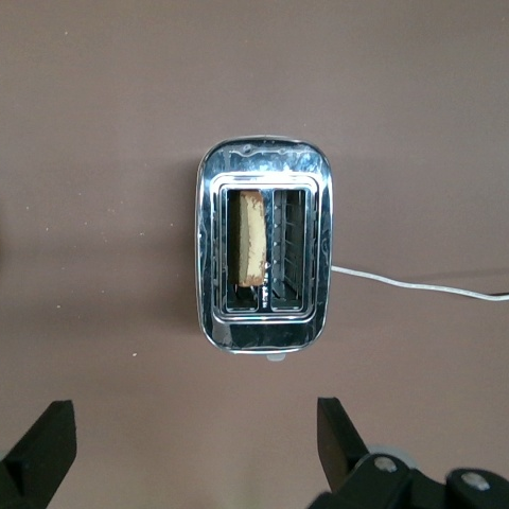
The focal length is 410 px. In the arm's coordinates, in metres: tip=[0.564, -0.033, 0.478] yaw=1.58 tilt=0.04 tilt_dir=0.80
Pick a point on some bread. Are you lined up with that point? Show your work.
Bread: at (250, 240)
Where the gripper would land: (205, 271)
Gap right in the picture ≈ 0.048 m
Gap up in the picture ≈ 0.039 m
Picture right, in the arm's axes = (cos(yaw), sin(yaw)) = (cos(1.58), sin(1.58)) = (-0.009, 1.000)
Picture up, in the arm's axes = (-sin(yaw), cos(yaw)) = (-1.000, -0.009)
Move = gap right × picture right + gap up × picture up = 0.048 × (-0.009, 1.000) + 0.039 × (-1.000, -0.009) = (-0.039, 0.048) m
Target = tip + move = (0.564, -0.033) + (-0.039, 0.048) = (0.525, 0.015) m
Length of the move = √((-0.039)² + 0.048²) = 0.062 m
Lined up (within 0.02 m)? 0.062 ≥ 0.02, so no
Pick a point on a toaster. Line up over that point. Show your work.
Toaster: at (265, 175)
Where the gripper would land: (205, 271)
Gap right in the picture ≈ 0.068 m
Gap up in the picture ≈ 0.105 m
Picture right, in the arm's axes = (cos(yaw), sin(yaw)) = (cos(1.58), sin(1.58)) = (-0.009, 1.000)
Picture up, in the arm's axes = (-sin(yaw), cos(yaw)) = (-1.000, -0.009)
Move = gap right × picture right + gap up × picture up = 0.068 × (-0.009, 1.000) + 0.105 × (-1.000, -0.009) = (-0.106, 0.067) m
Target = tip + move = (0.564, -0.033) + (-0.106, 0.067) = (0.458, 0.034) m
Length of the move = √((-0.106)² + 0.067²) = 0.125 m
Lined up before moving (within 0.02 m)? 0.125 ≥ 0.02, so no
